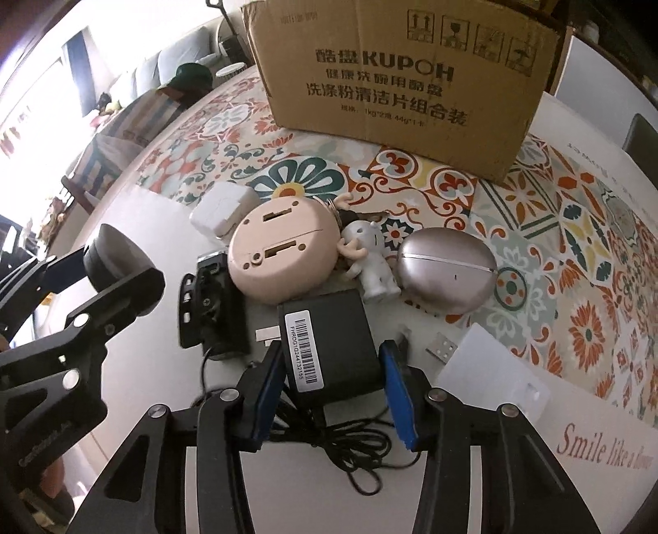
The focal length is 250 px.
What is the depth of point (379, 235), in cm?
14.4
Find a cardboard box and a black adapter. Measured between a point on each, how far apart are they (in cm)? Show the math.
Cardboard box: pixel (444, 80), depth ≈ 11.6 cm
Black adapter: pixel (332, 362), depth ≈ 10.3 cm
Gap in the image plane ≈ 18.4 cm
Depth gap = 11.6 - 10.3 = 1.3 cm
Total distance = √(gap in the image plane² + depth gap²) = √(18.4² + 1.3²) = 18.4 cm
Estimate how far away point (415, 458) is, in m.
0.11
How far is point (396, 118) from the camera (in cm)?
16.6
